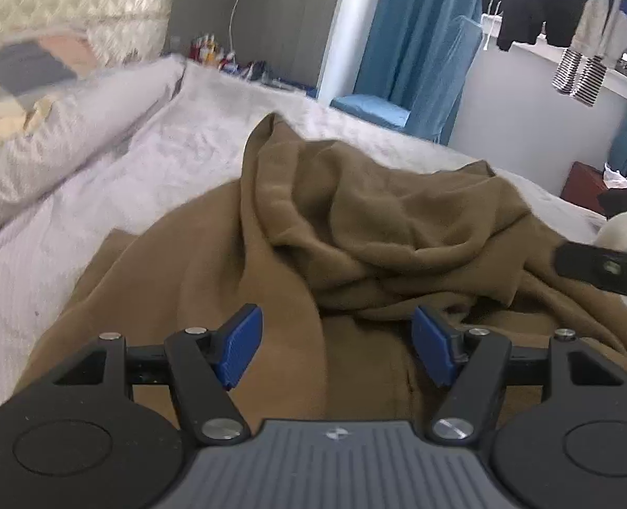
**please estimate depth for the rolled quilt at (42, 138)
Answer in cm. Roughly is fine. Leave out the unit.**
40

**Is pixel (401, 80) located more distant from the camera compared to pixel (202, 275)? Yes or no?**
Yes

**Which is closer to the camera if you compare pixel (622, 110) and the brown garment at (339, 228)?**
brown garment at (339, 228)

